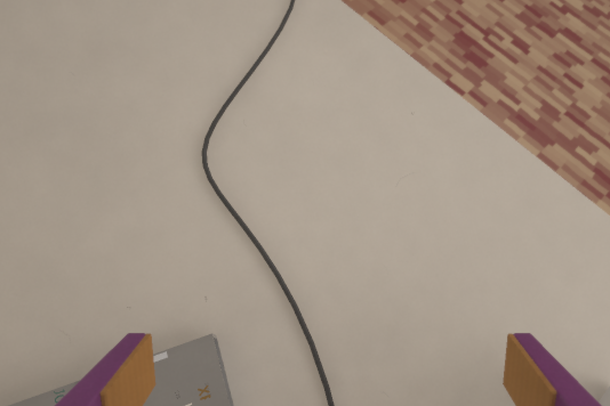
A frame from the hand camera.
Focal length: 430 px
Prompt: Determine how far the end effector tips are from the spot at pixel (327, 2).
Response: around 29.3 centimeters

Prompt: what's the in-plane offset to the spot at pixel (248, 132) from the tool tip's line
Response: 5.4 centimeters left; 3.6 centimeters up

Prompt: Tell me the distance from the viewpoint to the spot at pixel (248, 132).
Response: around 28.1 centimeters

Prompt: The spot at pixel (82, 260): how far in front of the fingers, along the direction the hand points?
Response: around 13.9 centimeters

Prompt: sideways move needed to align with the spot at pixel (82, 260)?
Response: 13.8 centimeters left

